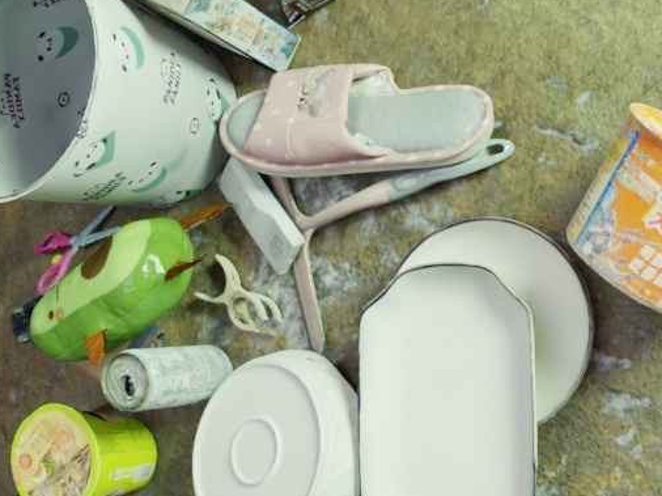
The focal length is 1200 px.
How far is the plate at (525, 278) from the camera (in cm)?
104.3
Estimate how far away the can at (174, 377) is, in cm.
115.9
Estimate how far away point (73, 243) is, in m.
1.302
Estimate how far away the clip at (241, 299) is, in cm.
119.1
